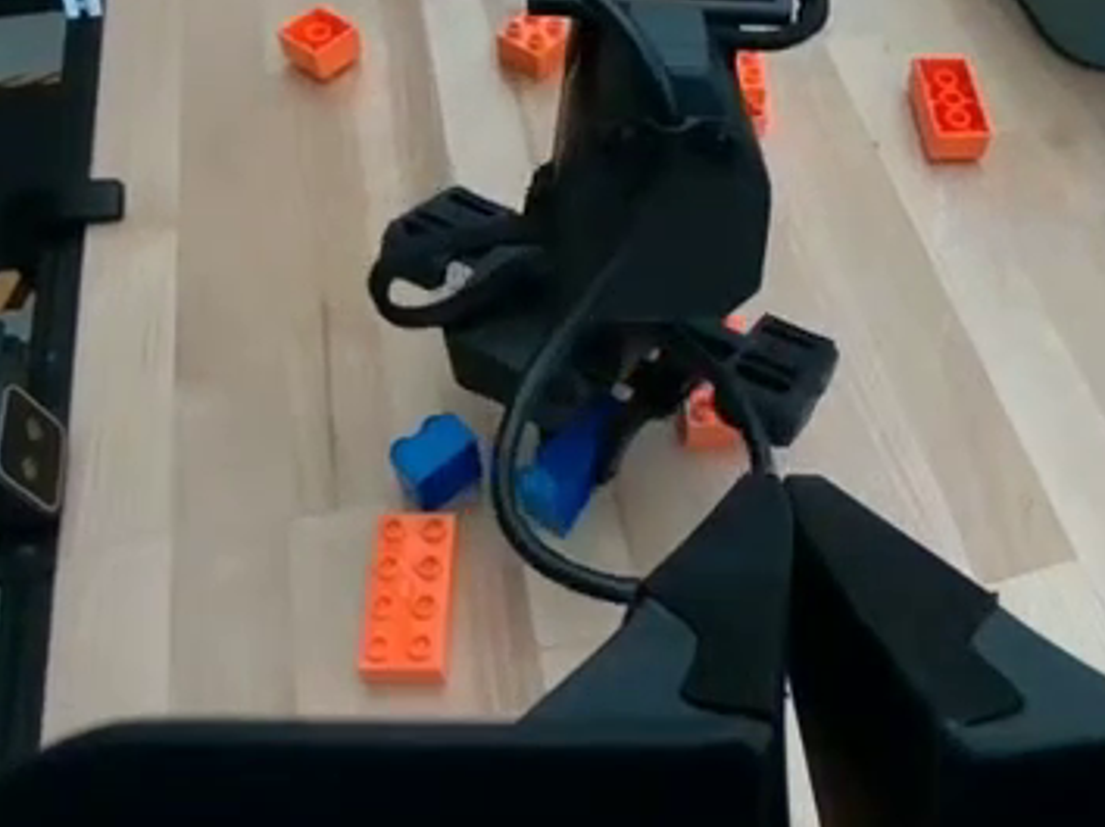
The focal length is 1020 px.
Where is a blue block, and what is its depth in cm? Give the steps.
Pixel: (435, 457)
Edge pixels: (398, 480), (476, 441)
Apparent size = √((476 − 398)² + (480 − 441)²) = 87 px
Actual size ≈ 3.5 cm
Depth = focal length × actual size / apparent size = 1020 × 3.5 / 87 = 41.0 cm
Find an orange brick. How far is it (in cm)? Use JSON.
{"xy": [950, 113], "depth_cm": 56.6}
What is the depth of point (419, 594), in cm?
39.5
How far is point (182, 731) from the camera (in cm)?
3.5
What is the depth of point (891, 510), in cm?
45.0
